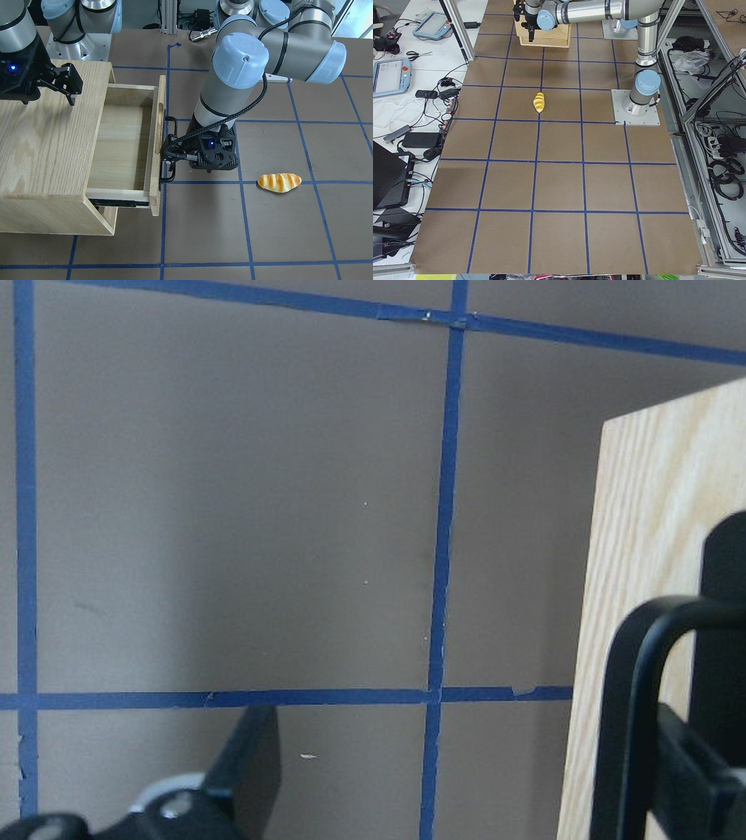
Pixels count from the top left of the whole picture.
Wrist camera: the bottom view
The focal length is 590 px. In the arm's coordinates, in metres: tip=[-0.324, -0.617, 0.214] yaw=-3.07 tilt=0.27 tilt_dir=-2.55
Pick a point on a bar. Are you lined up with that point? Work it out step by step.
Bar: at (622, 742)
Where the gripper would land: (359, 617)
Offset right in the picture ≈ 0.029 m
Offset up in the picture ≈ 0.004 m
Picture right, in the arm's axes = (cos(yaw), sin(yaw)) = (cos(-3.07), sin(-3.07)) = (-0.997, -0.072)
Picture up, in the arm's axes = (-sin(yaw), cos(yaw)) = (0.072, -0.997)
Move = offset right × picture right + offset up × picture up = 0.029 × (-0.997, -0.072) + 0.004 × (0.072, -0.997) = (-0.029, -0.006) m
Goal = tip + move = (-0.324, -0.617) + (-0.029, -0.006) = (-0.353, -0.623) m
Distance to move = √((-0.029)² + (-0.006)²) = 0.030 m
Lined up (within 0.02 m)? 0.030 ≥ 0.02, so no
